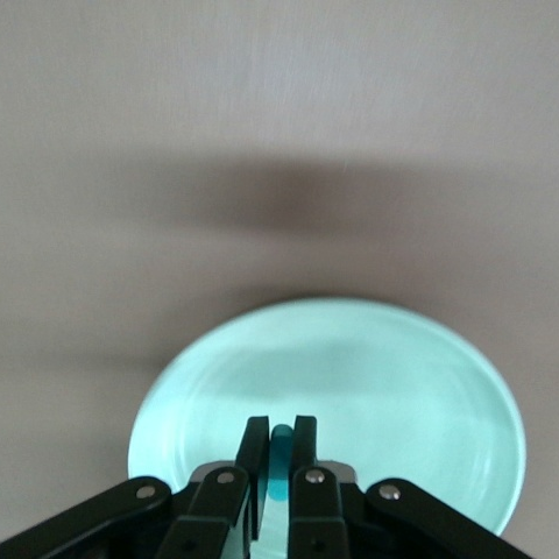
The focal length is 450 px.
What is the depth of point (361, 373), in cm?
22.8
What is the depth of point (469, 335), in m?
0.227
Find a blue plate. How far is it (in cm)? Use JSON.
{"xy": [405, 398], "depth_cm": 23.3}
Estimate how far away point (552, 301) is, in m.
0.221
